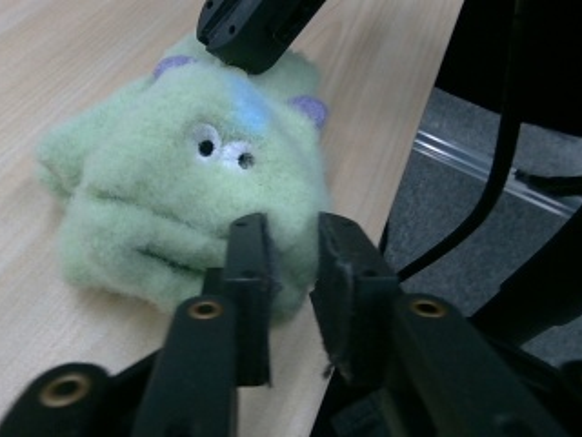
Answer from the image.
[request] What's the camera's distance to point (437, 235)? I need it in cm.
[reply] 101
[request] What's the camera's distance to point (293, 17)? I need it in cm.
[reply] 13
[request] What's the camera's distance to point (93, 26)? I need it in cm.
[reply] 18
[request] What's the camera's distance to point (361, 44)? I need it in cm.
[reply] 22
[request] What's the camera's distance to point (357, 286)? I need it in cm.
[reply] 7
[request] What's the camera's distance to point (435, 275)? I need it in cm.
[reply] 96
